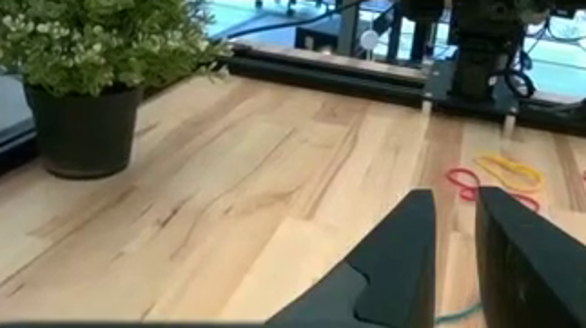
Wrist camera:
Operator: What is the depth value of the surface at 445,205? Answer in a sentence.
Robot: The camera's distance to the surface at 445,205 comes out to 51.7 cm.
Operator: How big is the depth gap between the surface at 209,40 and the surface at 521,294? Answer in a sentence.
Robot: Relative to the camera, the surface at 209,40 is deeper than the surface at 521,294 by 40.5 cm.
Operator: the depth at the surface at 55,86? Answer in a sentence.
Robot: The camera sees the surface at 55,86 at a depth of 43.4 cm.
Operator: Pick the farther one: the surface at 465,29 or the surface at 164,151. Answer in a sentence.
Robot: In terms of distance to the camera, between the surface at 465,29 and the surface at 164,151 the larger belongs to the surface at 465,29.
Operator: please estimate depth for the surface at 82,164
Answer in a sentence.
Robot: The depth of the surface at 82,164 is 51.5 cm.
